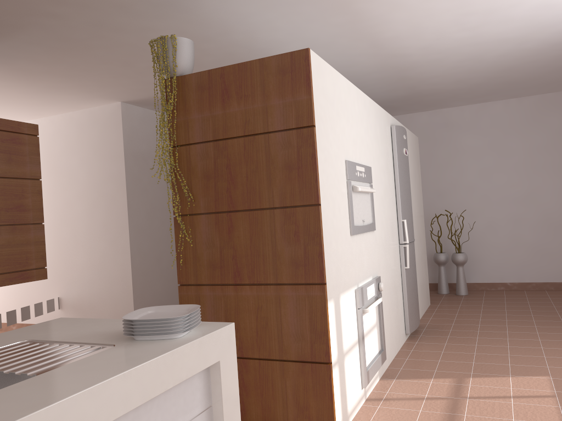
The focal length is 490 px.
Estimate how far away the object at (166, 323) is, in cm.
157.1
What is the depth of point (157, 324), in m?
1.561
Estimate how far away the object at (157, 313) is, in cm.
157.2
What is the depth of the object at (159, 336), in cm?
157.1
